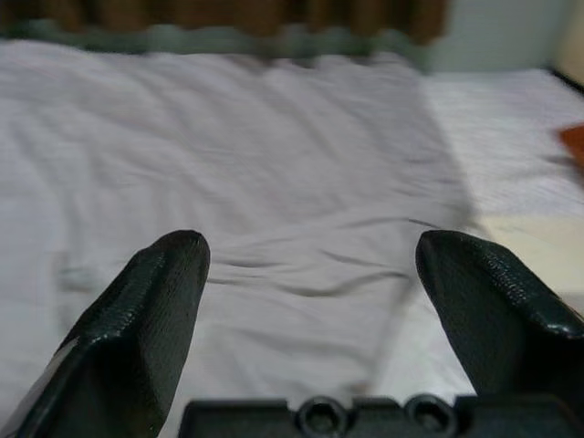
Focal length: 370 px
Estimate the distance between the camera and the surface at (130,85).
A: 512 mm
B: 884 mm
B
Which of these two is further from the camera: the surface at (454,141), the surface at (153,425)?
A: the surface at (454,141)
B: the surface at (153,425)
A
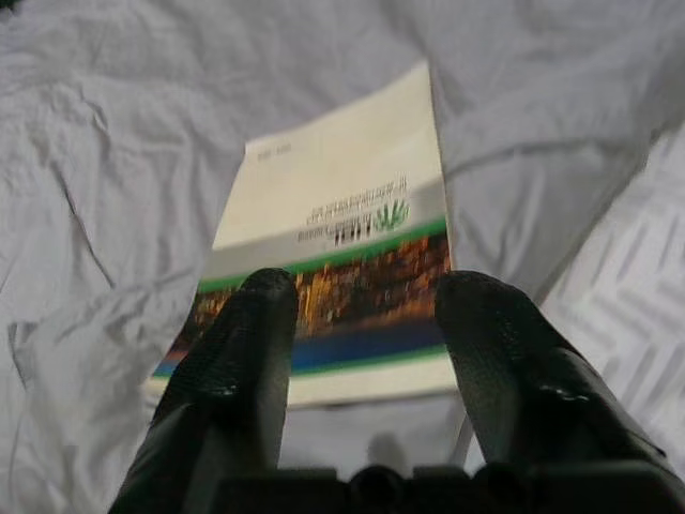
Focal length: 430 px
Estimate the distance between the camera and the surface at (215,211).
A: 808 mm
B: 211 mm
C: 1579 mm
D: 413 mm
D
